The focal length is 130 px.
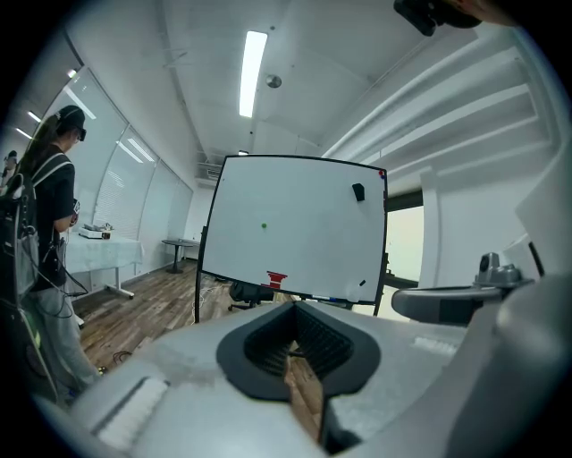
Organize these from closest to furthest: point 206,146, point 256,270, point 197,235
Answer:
point 256,270
point 206,146
point 197,235

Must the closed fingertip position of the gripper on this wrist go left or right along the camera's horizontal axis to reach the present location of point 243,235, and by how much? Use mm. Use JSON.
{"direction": "left", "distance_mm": 293}

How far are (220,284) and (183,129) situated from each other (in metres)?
3.361

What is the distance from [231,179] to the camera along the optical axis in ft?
2.917

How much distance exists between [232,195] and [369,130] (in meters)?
1.074

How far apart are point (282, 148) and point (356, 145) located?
2044mm

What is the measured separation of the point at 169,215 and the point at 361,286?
3.921 m

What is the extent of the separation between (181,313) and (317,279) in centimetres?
187.2

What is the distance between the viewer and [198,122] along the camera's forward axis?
202.4cm

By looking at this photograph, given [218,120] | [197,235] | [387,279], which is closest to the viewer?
[387,279]

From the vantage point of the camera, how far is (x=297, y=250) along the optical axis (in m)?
0.791

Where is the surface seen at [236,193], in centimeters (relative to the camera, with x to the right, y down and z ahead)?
(-35.4, -25.6, 87.2)

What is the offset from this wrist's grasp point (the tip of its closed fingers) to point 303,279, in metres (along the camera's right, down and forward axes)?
(0.082, 0.234, 0.660)

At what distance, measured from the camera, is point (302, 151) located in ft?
8.399

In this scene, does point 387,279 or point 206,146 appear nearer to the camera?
point 387,279

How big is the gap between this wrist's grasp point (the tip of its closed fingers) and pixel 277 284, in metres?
0.730

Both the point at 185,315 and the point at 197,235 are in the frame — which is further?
the point at 197,235

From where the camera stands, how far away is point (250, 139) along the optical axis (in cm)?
248.5

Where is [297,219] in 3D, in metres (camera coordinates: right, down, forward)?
(0.054, -0.069, 0.810)

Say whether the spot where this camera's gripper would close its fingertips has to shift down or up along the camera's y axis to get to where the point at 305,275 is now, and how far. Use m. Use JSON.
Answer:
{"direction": "down", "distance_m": 0.207}

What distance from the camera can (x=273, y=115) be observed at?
183.8cm

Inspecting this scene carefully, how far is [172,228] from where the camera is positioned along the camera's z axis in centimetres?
287.6

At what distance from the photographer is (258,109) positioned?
173.9 cm

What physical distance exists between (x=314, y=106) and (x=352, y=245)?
2.052m

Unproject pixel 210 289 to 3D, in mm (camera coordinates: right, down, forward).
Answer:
(-1426, 1072, 2169)

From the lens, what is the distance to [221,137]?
2.482m

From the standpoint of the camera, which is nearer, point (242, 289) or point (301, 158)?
point (301, 158)
